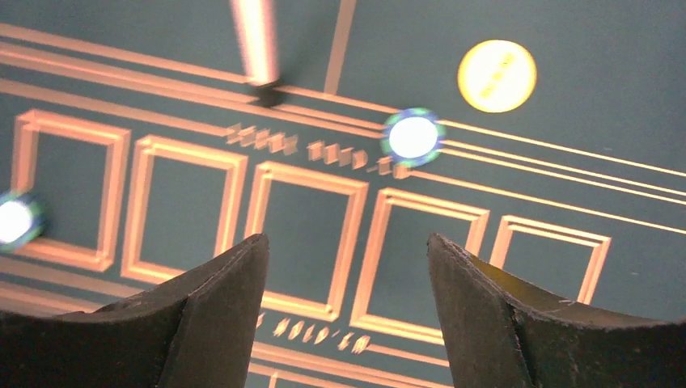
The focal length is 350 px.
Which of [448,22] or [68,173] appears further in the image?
[68,173]

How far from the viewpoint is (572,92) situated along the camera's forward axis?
0.244 meters

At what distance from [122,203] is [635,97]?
382 mm

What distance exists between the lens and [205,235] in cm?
26.8

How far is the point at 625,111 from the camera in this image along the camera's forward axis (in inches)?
9.60

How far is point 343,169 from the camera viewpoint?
0.843ft

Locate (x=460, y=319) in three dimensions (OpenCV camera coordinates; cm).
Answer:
(3.3, 3.6, 10.5)

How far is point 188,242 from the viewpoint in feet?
0.882

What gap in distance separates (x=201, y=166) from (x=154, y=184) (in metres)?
0.040

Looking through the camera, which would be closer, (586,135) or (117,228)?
(586,135)

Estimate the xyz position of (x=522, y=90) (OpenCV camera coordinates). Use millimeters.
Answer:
(120, -76, 242)

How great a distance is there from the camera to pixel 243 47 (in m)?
0.249

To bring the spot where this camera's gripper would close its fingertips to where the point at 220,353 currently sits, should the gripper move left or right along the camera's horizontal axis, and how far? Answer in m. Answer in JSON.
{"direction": "left", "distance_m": 0.033}

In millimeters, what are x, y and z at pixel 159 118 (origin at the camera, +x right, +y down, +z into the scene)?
(-140, -59, 258)

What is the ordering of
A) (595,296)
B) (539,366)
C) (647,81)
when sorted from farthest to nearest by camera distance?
(595,296)
(647,81)
(539,366)

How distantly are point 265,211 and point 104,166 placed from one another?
0.128m

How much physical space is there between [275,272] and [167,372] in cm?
20.4

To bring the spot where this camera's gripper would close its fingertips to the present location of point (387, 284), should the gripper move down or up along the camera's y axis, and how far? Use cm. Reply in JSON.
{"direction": "down", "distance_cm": 3.9}

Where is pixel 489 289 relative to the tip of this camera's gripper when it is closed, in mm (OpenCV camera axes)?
(36, -4, -62)

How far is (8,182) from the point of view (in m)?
0.268

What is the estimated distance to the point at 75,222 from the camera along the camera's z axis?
27.0 centimetres

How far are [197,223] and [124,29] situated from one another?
150 mm

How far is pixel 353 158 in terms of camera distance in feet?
0.838

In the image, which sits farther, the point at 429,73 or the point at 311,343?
the point at 311,343

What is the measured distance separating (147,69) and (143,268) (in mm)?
151

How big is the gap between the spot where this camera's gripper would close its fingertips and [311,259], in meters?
0.123

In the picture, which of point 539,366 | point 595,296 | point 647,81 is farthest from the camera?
point 595,296
